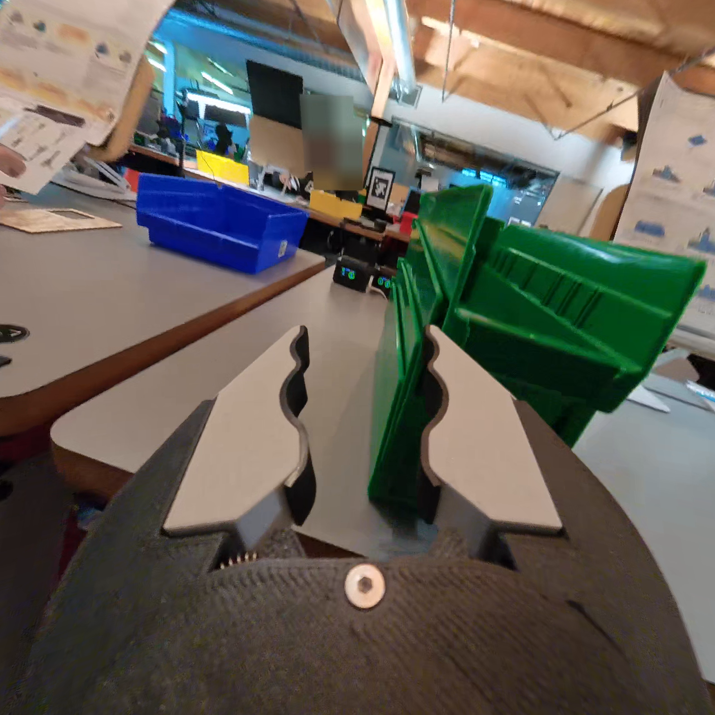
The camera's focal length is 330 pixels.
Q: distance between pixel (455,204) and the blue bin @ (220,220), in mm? 746 mm.
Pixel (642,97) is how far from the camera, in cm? 60.1 cm.
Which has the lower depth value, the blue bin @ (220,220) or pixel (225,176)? The blue bin @ (220,220).
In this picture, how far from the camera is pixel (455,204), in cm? 18.6 cm.
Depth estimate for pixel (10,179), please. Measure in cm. 58.4 cm.
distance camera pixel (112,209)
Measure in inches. 27.8 in.
